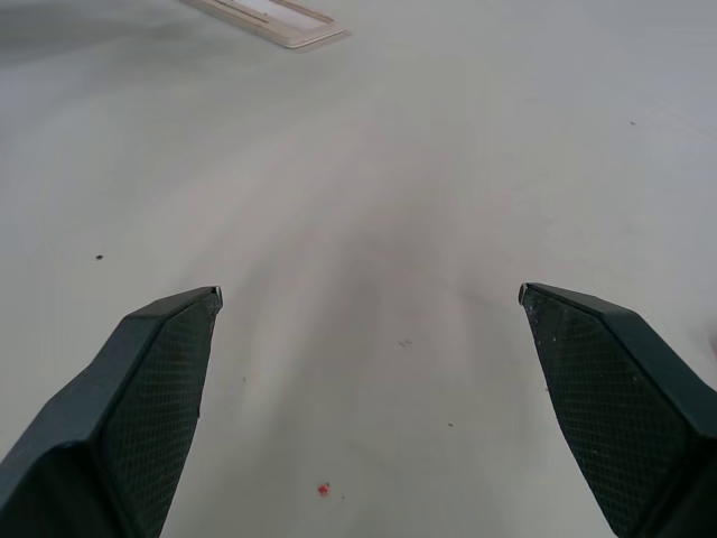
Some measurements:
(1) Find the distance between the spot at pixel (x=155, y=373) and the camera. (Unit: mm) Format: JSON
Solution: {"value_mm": 68}
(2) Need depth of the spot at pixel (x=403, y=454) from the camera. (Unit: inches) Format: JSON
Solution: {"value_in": 4.5}
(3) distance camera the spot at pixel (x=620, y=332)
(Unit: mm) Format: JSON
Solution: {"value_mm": 70}
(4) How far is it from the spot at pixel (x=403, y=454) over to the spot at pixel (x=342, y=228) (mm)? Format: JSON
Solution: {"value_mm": 91}
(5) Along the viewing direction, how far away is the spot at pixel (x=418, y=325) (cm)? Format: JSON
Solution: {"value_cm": 14.8}
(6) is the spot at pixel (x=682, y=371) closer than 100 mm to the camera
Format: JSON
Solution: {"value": true}
